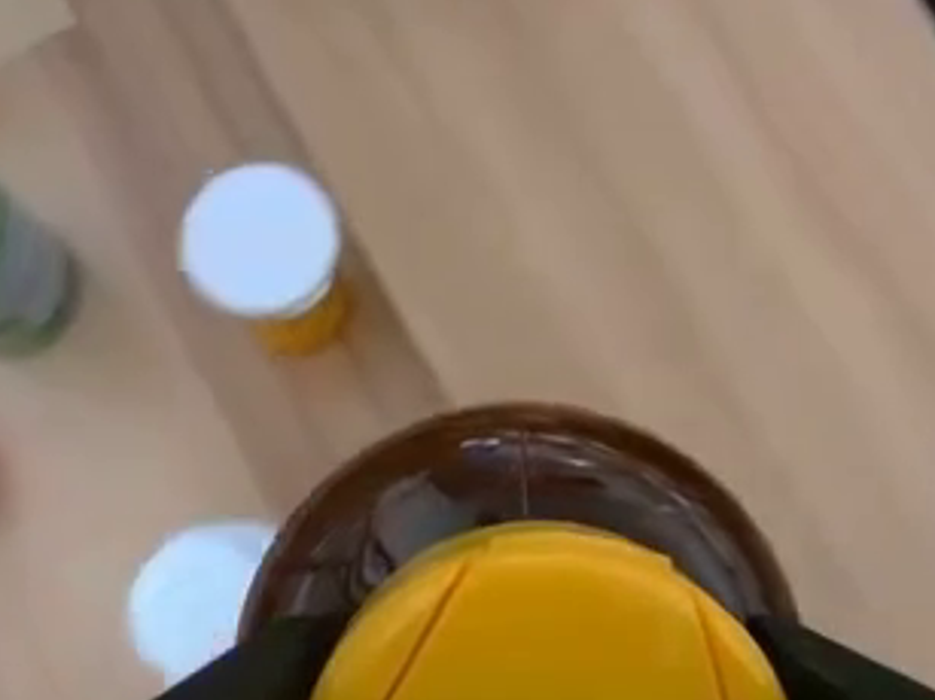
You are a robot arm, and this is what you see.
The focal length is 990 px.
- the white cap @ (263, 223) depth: 28 cm
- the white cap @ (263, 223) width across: 5 cm
